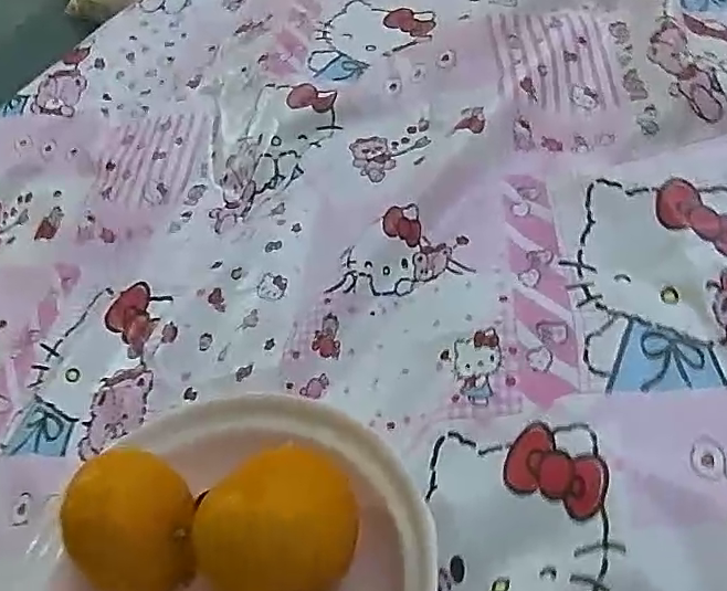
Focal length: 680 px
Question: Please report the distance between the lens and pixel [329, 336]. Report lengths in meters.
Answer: 0.333 meters

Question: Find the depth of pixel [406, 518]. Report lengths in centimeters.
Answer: 24.0 centimeters

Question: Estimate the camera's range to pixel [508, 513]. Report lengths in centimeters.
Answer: 23.4 centimeters

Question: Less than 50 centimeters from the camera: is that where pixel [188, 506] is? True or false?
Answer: true

